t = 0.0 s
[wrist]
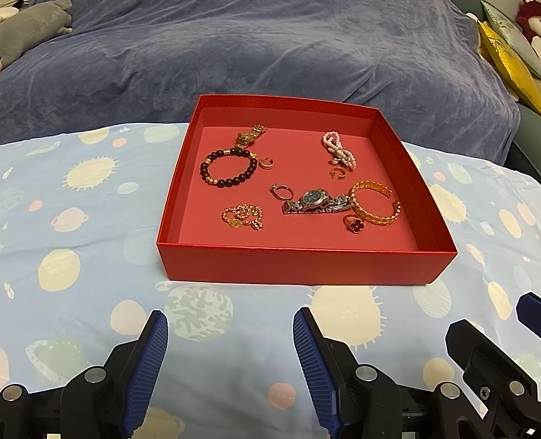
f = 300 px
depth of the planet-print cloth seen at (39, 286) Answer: Approximately 19.8 cm.
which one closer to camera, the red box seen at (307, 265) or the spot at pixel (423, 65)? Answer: I'd say the red box seen at (307, 265).
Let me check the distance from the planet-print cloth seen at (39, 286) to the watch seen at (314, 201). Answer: approx 27.0 cm
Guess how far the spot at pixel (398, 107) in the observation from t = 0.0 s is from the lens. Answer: 79.2 cm, roughly.
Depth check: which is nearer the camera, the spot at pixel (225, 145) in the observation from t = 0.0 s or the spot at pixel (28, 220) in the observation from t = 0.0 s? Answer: Going with the spot at pixel (28, 220) in the observation from t = 0.0 s.
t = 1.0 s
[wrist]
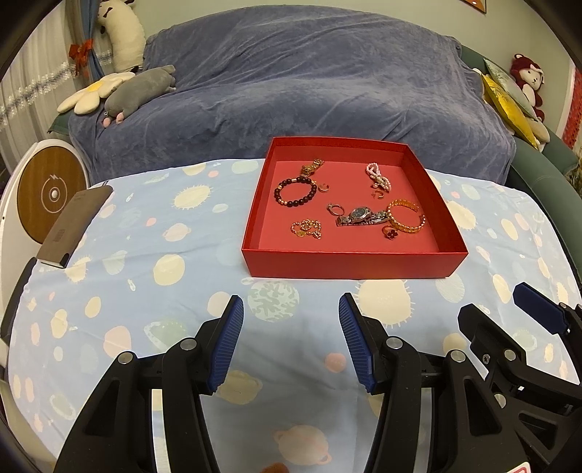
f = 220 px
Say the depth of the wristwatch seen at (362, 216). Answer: Around 27.3 cm.
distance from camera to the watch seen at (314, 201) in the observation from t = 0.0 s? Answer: The camera is 28.4 cm from the watch seen at (314, 201) in the observation from t = 0.0 s.
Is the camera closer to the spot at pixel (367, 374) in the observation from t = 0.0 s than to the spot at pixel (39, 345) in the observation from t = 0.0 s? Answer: Yes
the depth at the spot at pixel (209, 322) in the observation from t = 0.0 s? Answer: I'd say 20.7 cm.
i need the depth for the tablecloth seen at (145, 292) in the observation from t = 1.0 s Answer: It's about 22.8 cm away.
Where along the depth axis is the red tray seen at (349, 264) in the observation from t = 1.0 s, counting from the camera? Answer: I'd say 21.3 cm.
